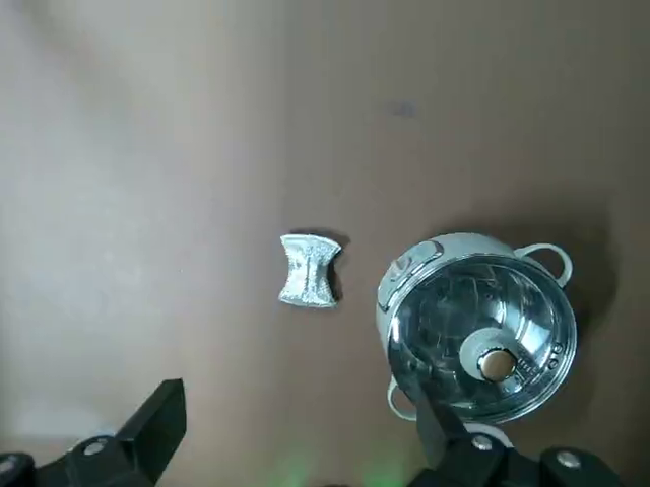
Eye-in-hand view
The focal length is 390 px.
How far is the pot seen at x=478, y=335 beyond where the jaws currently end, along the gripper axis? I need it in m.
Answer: Something like 0.302 m.
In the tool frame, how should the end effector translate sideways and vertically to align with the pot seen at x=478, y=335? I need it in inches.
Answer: Move the gripper 7.4 in right and 3.5 in down.
